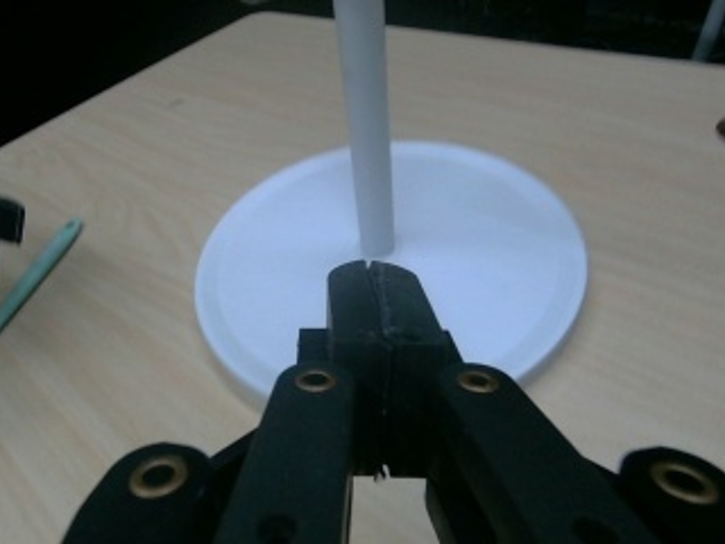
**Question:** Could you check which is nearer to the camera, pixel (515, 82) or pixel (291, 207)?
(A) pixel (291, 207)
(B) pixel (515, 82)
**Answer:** A

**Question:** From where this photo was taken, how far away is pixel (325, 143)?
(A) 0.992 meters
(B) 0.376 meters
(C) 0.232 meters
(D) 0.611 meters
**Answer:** B

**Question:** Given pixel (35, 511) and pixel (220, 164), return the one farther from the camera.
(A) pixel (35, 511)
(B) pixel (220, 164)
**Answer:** B

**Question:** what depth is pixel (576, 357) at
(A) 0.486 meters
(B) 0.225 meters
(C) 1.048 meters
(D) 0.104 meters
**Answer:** B

